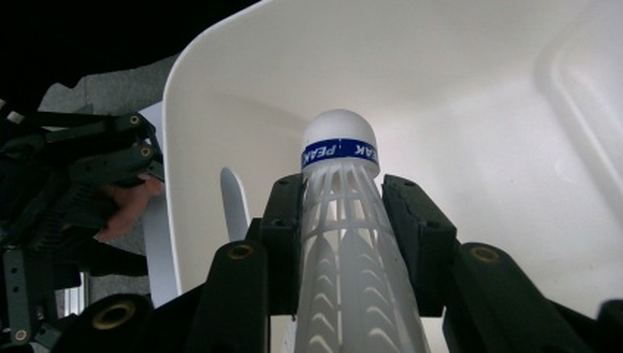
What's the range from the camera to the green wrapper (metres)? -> This image doesn't seem to have a green wrapper in it.
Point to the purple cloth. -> I can't find the purple cloth in this picture.
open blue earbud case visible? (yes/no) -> No.
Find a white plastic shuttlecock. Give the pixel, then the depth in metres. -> (340, 147), 0.101 m
